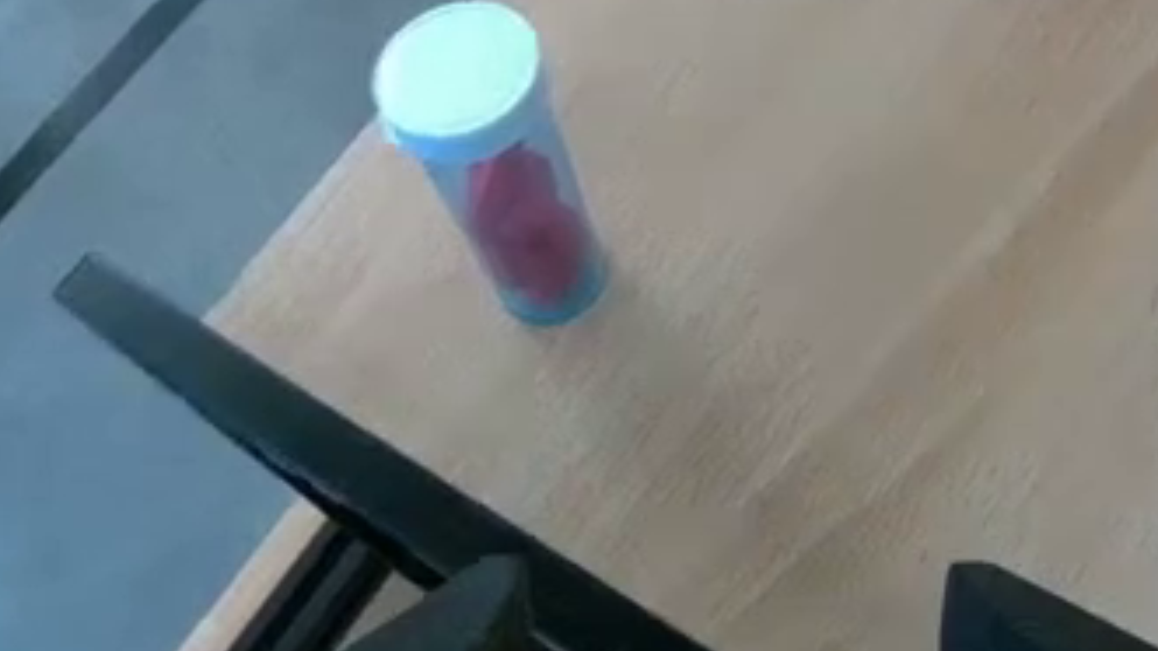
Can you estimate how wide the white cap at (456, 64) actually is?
0.026 meters.
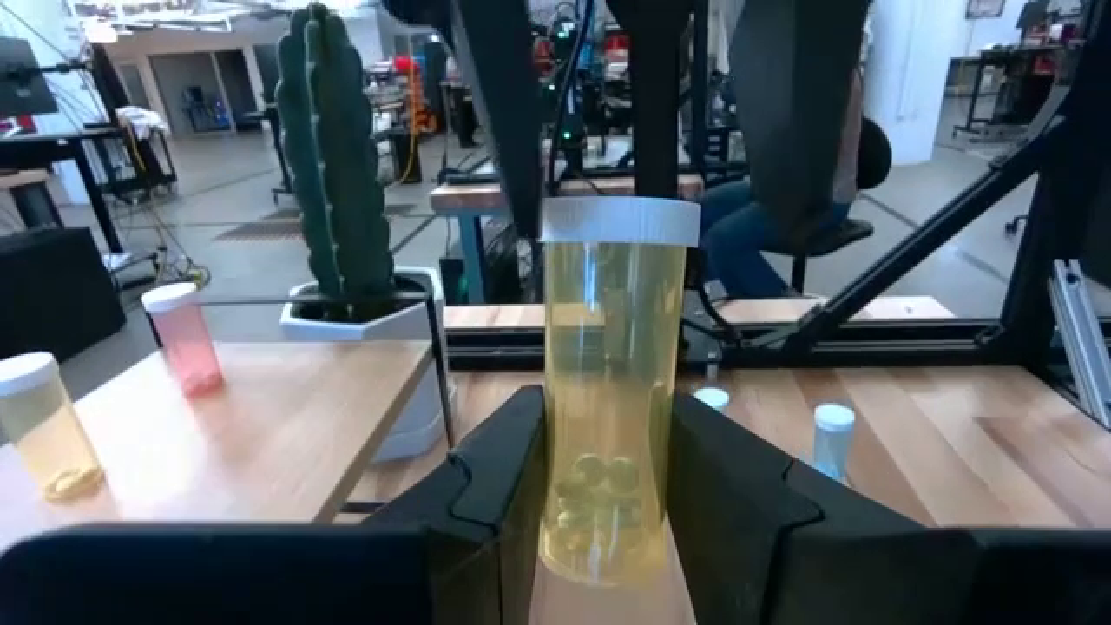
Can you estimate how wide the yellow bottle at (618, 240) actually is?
0.023 meters.
